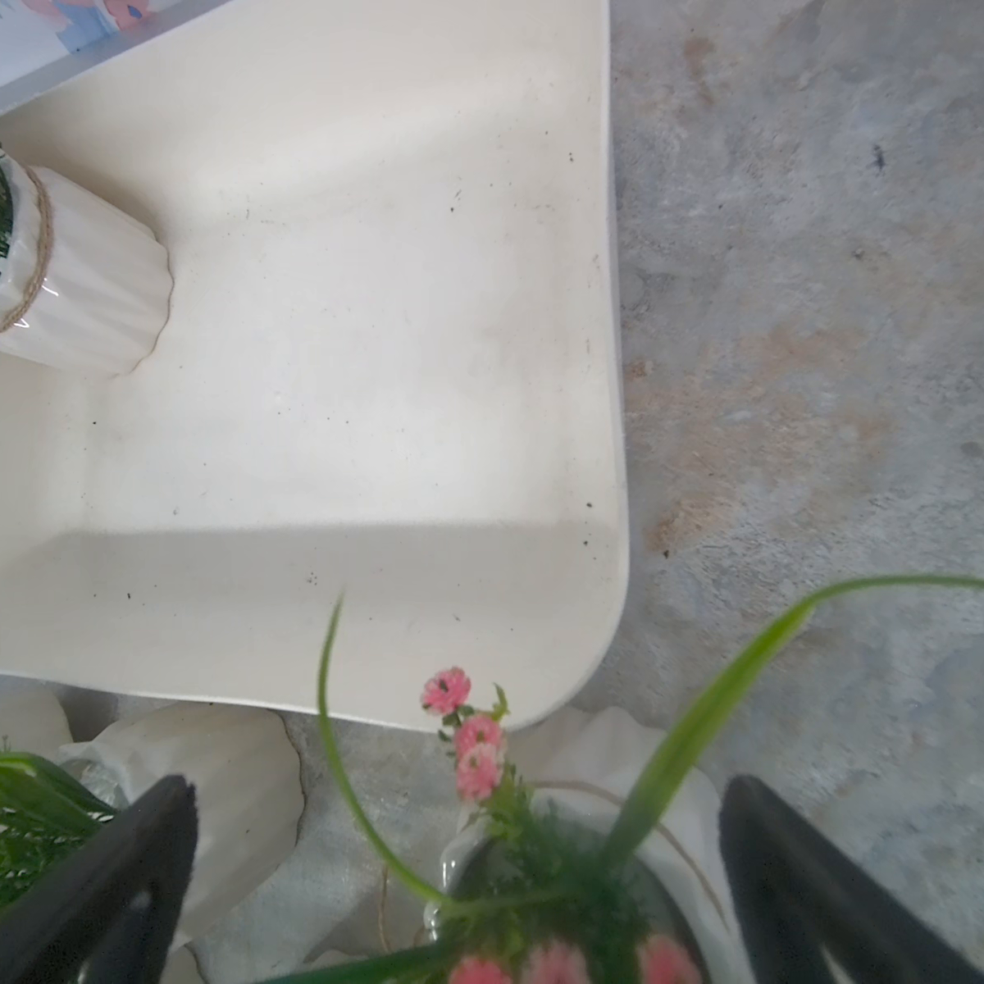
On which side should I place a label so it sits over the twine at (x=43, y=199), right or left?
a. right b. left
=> b
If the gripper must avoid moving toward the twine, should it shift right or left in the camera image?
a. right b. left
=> a
